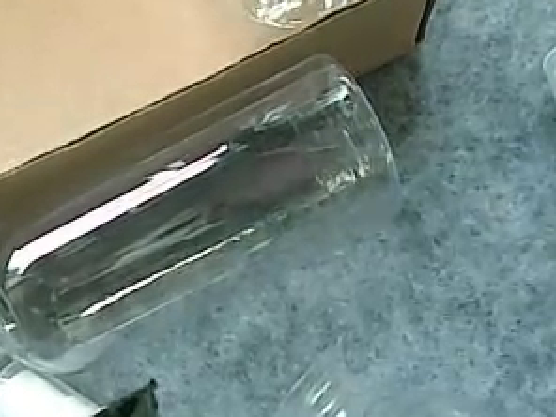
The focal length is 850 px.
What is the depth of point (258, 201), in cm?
19.3
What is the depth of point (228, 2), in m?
0.233
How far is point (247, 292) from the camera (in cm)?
20.9
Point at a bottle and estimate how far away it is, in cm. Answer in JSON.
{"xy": [64, 278], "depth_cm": 18.7}
